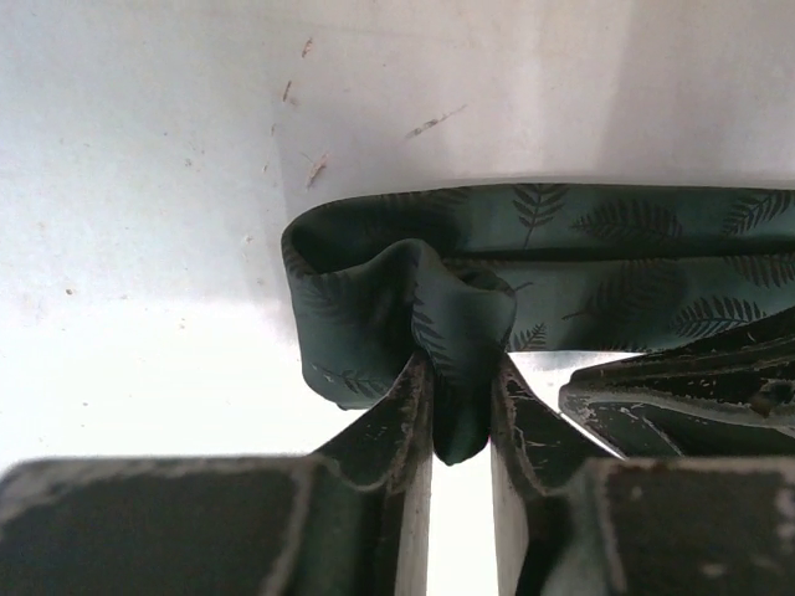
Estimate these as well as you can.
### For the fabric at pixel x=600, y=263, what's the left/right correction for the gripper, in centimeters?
4.1 centimeters to the right, more or less.

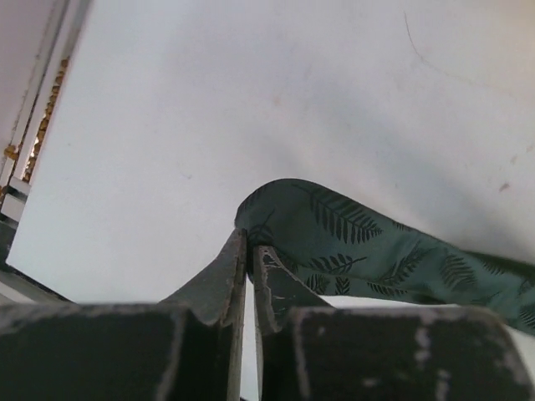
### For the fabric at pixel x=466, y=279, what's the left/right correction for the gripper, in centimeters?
15.0 centimeters to the right, more or less.

